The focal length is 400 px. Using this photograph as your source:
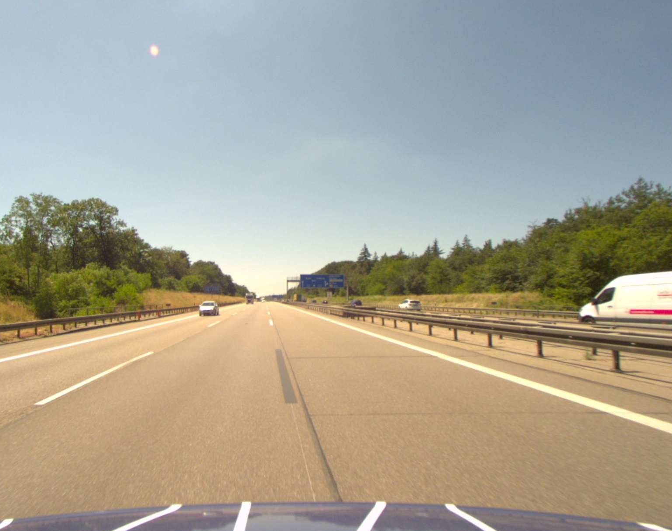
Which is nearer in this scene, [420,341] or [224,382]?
[224,382]

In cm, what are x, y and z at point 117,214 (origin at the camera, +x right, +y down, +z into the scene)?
(-3906, -928, 6485)

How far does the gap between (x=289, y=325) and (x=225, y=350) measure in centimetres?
1283

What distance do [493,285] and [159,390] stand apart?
68272mm

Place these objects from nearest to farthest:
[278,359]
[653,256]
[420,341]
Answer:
[278,359], [420,341], [653,256]

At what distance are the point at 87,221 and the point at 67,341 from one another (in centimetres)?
5687

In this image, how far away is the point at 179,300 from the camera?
5755 centimetres

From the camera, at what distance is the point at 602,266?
156ft

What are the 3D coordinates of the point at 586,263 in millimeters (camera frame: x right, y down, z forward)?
(24857, 239, 48728)

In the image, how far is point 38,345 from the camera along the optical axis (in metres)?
13.2

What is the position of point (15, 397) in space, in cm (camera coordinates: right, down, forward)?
(-563, 230, 573)

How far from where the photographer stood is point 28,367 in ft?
28.3

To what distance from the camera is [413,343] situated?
49.7 feet

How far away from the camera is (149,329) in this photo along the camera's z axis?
20.8 m

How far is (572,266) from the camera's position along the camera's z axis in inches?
2306

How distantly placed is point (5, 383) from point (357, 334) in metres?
14.1

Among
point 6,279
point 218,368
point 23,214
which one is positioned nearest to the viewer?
point 218,368

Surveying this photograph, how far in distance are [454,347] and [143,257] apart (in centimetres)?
6592

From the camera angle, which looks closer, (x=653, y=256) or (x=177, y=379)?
(x=177, y=379)

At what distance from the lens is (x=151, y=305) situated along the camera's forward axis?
37081 millimetres

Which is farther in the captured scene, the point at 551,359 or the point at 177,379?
the point at 551,359

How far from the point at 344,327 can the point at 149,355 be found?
13381mm

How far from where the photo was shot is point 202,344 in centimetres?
1362
